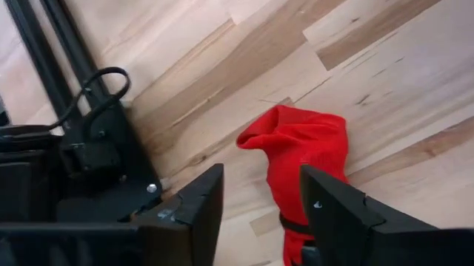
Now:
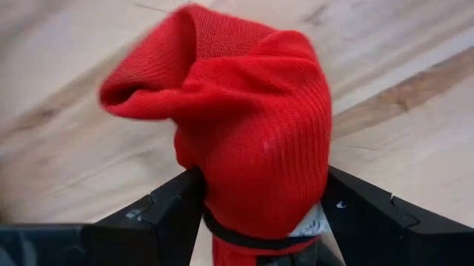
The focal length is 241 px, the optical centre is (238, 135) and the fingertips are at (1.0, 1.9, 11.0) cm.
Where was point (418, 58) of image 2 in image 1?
[435, 123]
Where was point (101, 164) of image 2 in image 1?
[232, 187]
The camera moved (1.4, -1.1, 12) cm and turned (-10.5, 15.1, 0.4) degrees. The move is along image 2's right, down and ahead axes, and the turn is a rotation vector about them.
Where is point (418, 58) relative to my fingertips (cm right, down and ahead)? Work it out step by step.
In image 1: (435, 123)
Lens distortion: small
Without the rotation = (435, 123) rotated by (10.5, -15.1, -0.4) degrees = (349, 82)
Parallax in x = 349 − 418 = -69 px
Pixels from centre = 349 − 238 = 111 px
Depth = (focal length × move right − pixels from centre × move ahead) / parallax = (241 × 1.4 − 111 × 12) / (-69) = (337.4 − 1332) / (-69) = -994.6 / (-69) = 14.4 cm
Right of the camera ≈ 10.9 cm
Down from the camera ≈ -4.7 cm
From the fingertips = (right, down, depth) − fingertips = (10.9, -4.7, 14.4) − (1.0, 1.9, 11.0) = (9.9, -6.6, 3.4) cm
Is that point where the fingertips would close? no
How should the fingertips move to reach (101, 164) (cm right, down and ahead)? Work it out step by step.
In image 1: (232, 187)
Lens distortion: small
Without the rotation = (232, 187) rotated by (10.5, -15.1, -0.4) degrees = (167, 143)
Parallax in x = 167 − 101 = 66 px
Pixels from centre = 167 − 238 = -71 px
Depth = (focal length × move right − pixels from centre × move ahead) / parallax = (241 × 1.4 − (-71) × 12) / 66 = (337.4 − (-852)) / 66 = 1189.4 / 66 = 18.0 cm
Right of the camera ≈ -10.4 cm
Down from the camera ≈ 2.2 cm
From the fingertips = (right, down, depth) − fingertips = (-10.4, 2.2, 18.0) − (1.0, 1.9, 11.0) = (-11.4, 0.3, 7.0) cm
Is that point where the fingertips would close? no
